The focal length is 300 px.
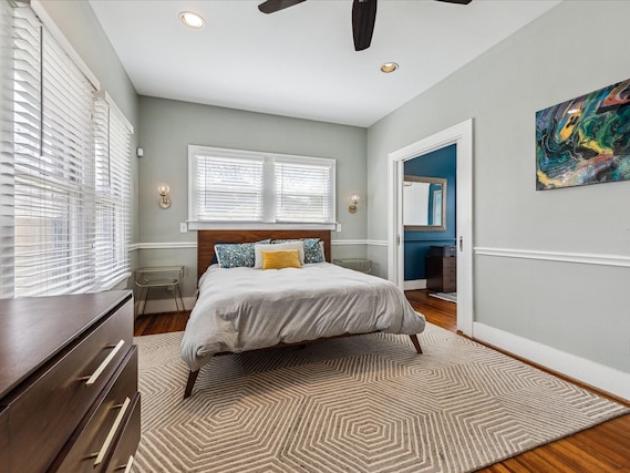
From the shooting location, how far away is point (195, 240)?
396cm

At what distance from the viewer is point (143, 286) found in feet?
10.9

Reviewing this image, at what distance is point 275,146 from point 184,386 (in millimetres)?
3200

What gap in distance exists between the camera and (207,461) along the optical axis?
4.51 ft

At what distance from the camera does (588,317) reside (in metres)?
2.01

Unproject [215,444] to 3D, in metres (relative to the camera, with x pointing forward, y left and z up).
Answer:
(1.48, 0.48, -1.01)

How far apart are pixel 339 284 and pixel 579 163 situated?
1.85 m

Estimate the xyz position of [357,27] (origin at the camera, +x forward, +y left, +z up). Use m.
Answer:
(2.06, -0.29, 1.43)

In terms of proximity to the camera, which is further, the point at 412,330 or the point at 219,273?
the point at 219,273

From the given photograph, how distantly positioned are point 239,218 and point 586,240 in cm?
356

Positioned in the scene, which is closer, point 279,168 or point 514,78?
point 514,78

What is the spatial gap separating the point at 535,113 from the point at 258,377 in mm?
2867

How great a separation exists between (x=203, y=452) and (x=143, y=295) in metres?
2.78

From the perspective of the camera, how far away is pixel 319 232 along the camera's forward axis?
4480 millimetres

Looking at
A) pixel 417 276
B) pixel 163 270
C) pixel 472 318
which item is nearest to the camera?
pixel 472 318

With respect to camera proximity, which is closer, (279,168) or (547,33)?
(547,33)

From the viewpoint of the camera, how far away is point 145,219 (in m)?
3.76

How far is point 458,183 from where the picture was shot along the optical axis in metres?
3.05

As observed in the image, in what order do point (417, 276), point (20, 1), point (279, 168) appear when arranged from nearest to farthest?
point (20, 1) → point (279, 168) → point (417, 276)

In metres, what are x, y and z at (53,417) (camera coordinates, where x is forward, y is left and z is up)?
(0.58, 0.49, -0.34)

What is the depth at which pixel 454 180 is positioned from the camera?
5.53m

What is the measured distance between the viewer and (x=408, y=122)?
3.82 metres

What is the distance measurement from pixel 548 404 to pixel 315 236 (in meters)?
3.17
